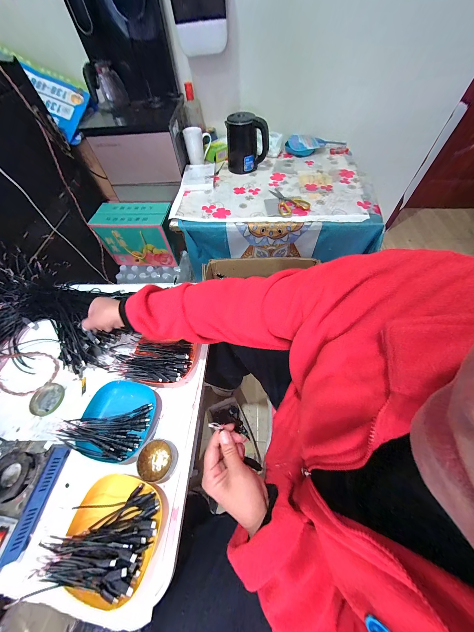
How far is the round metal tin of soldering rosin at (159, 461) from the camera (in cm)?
38.2
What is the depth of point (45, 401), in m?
0.46
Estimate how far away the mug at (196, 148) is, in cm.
90.3
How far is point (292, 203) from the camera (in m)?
0.76
